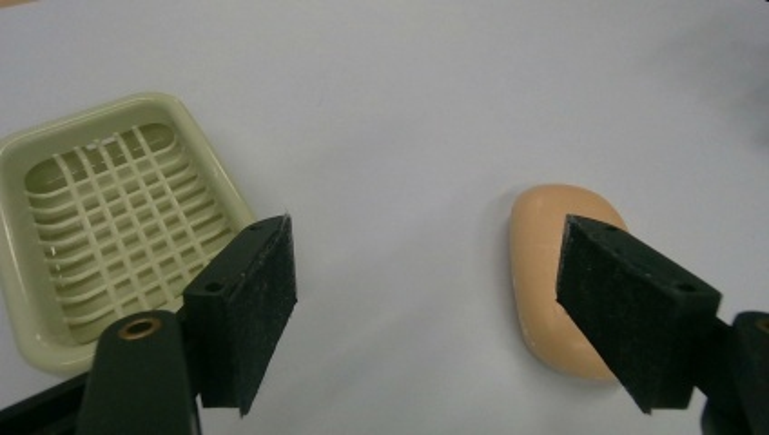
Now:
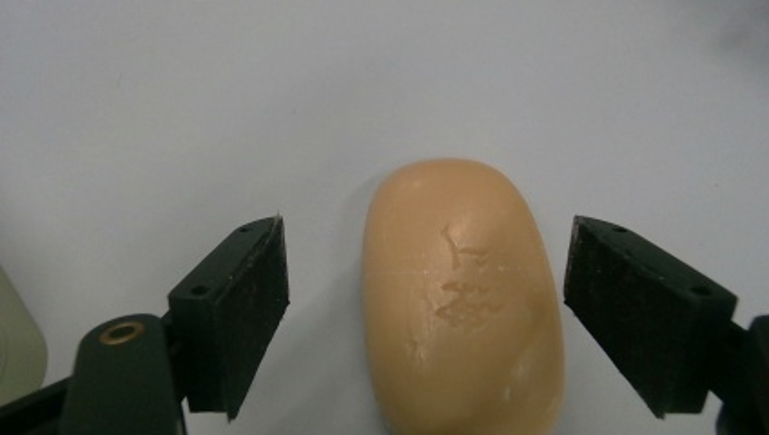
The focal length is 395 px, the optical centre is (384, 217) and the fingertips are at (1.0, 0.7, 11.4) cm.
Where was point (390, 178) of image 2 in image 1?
[526, 192]
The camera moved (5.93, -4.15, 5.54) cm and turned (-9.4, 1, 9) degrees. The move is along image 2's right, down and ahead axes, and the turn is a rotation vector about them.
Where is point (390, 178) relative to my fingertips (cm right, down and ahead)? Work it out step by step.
Same point in image 1: (526, 192)
Lens distortion: small
Without the rotation = (526, 192) rotated by (9.4, -1, -9) degrees = (511, 104)
Shift in x = 511 - 390 = 121 px
Pixels from centre = 511 - 384 = 127 px
Depth = (focal length · move right - pixels from centre · move ahead) / shift = (395 · 5.93 - 127 · 5.54) / 121 = (2342.35 - 703.58) / 121 = 1638.77 / 121 = 13.5 cm
Right of the camera = (x - centre x) · depth / focal length = (390 - 384) · 13.5 / 395 = 0.2 cm
Down from the camera = (y - centre y) · depth / focal length = (178 - 217) · 13.5 / 395 = -1.3 cm
Offset = (right, down, depth) - fingertips = (0.2, -1.3, 13.5) - (1.0, 0.7, 11.4) = (-0.8, -2.0, 2.1) cm
Would the fingertips close on that exact spot? no
